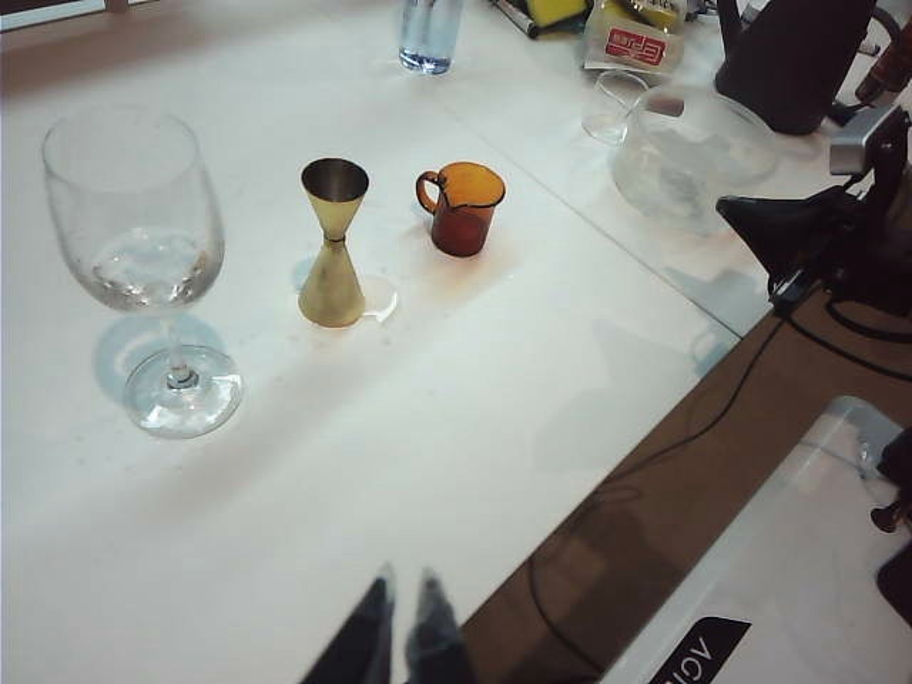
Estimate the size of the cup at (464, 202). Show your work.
Real size ≈ 7.5 cm
Opposite edges: (453, 164), (478, 249)
Apparent size = √((478 − 453)² + (249 − 164)²) = 89 px
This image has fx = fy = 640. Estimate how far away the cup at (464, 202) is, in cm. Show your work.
Distance from the camera = focal length × real size ÷ apparent size = 640 × 7.5 ÷ 89 = 53.9 cm
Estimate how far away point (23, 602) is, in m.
0.349
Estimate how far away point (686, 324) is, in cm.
57.9
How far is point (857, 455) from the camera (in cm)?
52.9
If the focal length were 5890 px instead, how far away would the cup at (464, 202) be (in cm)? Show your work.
Distance from the camera = focal length × real size ÷ apparent size = 5890 × 7.5 ÷ 89 = 496.3 cm
